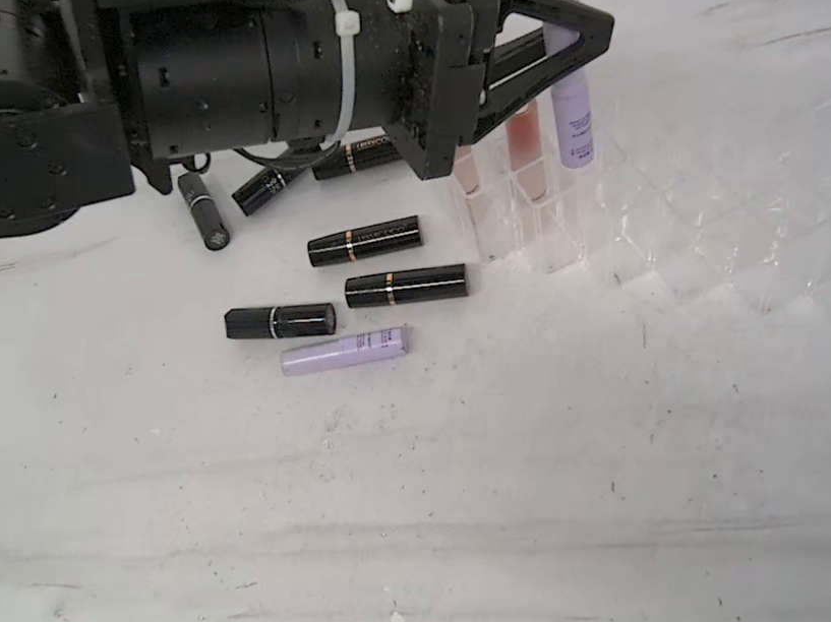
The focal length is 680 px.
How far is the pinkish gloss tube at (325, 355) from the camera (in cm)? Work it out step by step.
Physical size ≈ 8.4 cm
Edge pixels: (280, 364), (407, 340)
Size in the image = √((407 - 280)² + (364 - 340)²) = 129 px
Depth = focal length · physical size / size in the image = 680 · 8.4 / 129 = 44.3 cm
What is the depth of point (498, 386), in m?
0.401
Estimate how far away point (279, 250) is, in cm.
51.1
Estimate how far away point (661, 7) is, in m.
0.506
